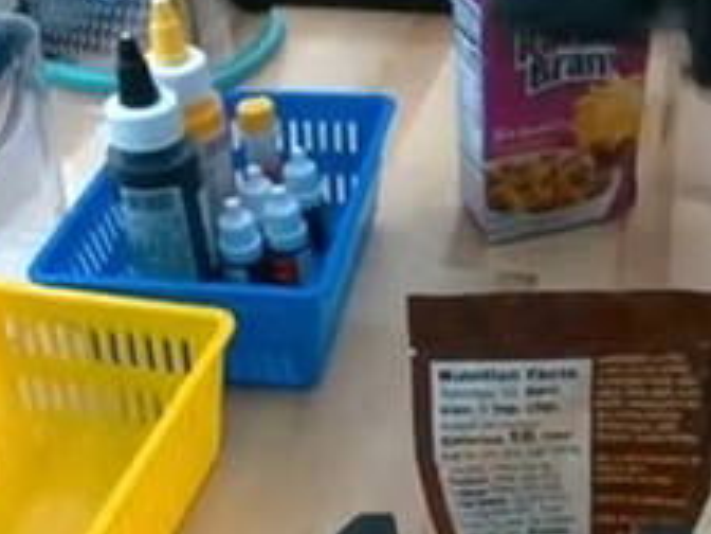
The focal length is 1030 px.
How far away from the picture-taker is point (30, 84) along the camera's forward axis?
0.442 metres

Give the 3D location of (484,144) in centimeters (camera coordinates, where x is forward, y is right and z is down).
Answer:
(44.3, 5.5, -5.1)

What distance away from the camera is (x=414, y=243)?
1.576 ft

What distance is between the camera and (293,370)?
1.289ft

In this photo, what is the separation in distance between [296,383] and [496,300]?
0.165m

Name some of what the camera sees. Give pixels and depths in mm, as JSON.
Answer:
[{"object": "blue basket", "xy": [296, 335], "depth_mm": 378}]

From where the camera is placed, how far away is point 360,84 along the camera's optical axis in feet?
2.027

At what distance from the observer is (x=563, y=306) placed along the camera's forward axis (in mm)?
246

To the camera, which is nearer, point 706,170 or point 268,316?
point 268,316

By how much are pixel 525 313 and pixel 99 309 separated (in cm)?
17.2

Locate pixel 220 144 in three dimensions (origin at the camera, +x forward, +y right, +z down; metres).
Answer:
(0.437, -0.055, -0.049)

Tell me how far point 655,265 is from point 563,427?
216 mm

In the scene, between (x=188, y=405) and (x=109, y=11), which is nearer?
(x=188, y=405)

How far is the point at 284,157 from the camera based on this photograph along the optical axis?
48.8 centimetres

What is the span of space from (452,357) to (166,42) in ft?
0.712

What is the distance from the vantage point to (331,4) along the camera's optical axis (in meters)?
0.710

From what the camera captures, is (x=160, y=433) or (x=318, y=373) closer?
(x=160, y=433)

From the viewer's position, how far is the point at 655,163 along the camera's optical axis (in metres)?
0.519
